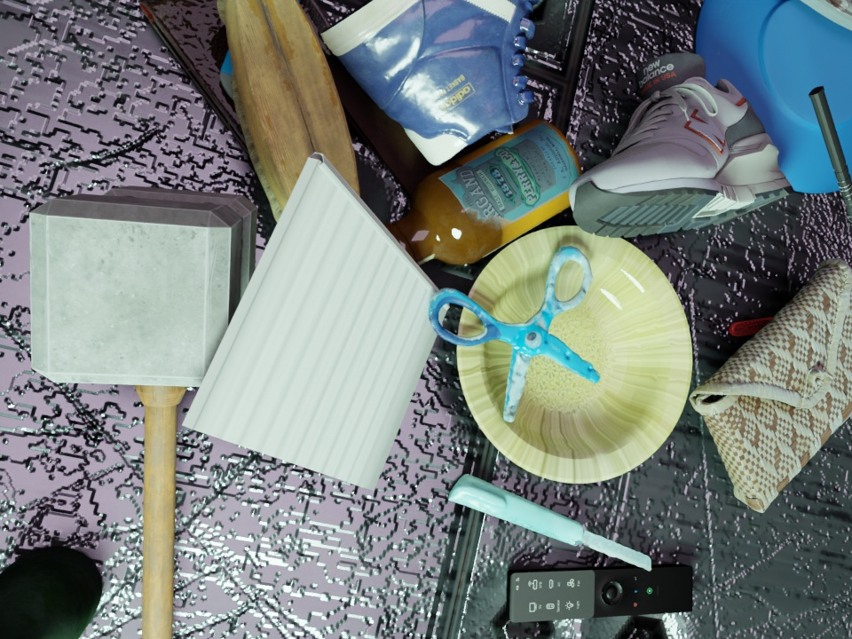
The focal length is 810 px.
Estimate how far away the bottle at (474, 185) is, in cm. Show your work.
Edge pixels: (404, 245), (573, 147)
True size across the line of sight ~ 13.6 cm
Apparent size = sqrt((573 - 404)**2 + (245 - 147)**2) = 195 px
Distance = focal length * true size / apparent size = 810 * 13.6 / 195 = 56.5 cm
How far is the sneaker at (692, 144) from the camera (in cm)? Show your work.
Edge pixels: (570, 187), (791, 187)
True size across the line of sight ~ 16.5 cm
Apparent size = 791 - 570 = 221 px
Distance = focal length * true size / apparent size = 810 * 16.5 / 221 = 60.5 cm
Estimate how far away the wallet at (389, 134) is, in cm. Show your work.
Edge pixels: (327, 55), (431, 173)
True size across the line of sight ~ 11.1 cm
Apparent size = sqrt((431 - 327)**2 + (173 - 55)**2) = 157 px
Distance = focal length * true size / apparent size = 810 * 11.1 / 157 = 57.3 cm
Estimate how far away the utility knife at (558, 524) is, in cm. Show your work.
Edge pixels: (453, 485), (649, 557)
True size across the line of sight ~ 15.2 cm
Apparent size = sqrt((649 - 453)**2 + (557 - 485)**2) = 209 px
Distance = focal length * true size / apparent size = 810 * 15.2 / 209 = 58.9 cm
